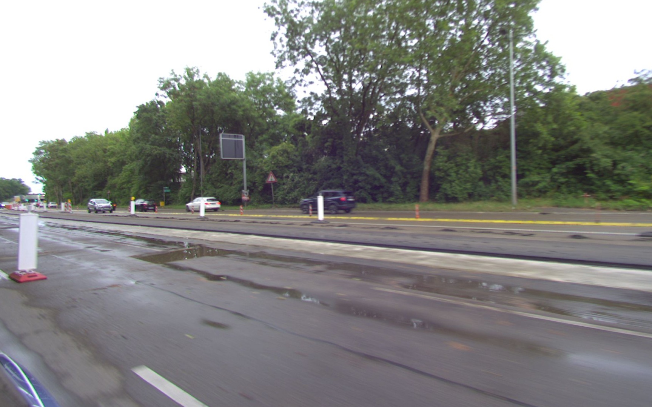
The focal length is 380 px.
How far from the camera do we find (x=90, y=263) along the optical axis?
9347 mm

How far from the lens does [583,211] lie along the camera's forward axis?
1909 cm

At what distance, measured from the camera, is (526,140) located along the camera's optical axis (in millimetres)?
23616

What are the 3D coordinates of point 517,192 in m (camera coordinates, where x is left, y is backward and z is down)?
(-11.23, -22.11, -0.63)

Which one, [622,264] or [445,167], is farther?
[445,167]

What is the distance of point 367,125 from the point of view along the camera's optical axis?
3325cm

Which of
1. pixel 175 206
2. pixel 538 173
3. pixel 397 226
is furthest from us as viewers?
pixel 175 206

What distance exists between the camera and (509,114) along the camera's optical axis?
76.4 ft

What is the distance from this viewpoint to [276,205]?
124 ft

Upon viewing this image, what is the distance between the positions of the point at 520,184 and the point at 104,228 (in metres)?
25.2

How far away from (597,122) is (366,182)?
1532cm

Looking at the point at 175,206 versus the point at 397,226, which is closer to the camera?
the point at 397,226

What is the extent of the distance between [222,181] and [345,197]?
81.4ft

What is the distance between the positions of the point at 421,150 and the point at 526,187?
984cm

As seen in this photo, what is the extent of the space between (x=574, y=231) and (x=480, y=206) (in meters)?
10.7

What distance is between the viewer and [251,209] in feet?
126

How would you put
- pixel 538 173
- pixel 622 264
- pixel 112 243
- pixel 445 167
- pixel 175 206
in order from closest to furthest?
1. pixel 622 264
2. pixel 112 243
3. pixel 538 173
4. pixel 445 167
5. pixel 175 206

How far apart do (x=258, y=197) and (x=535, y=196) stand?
2612 cm

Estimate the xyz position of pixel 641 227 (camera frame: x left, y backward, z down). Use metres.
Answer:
(-10.28, -12.25, 0.76)

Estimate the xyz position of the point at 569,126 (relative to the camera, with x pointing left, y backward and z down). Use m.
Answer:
(-14.00, -21.55, -4.32)

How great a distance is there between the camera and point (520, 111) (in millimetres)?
26565

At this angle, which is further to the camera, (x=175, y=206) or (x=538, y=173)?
(x=175, y=206)

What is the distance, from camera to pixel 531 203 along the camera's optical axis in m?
21.7
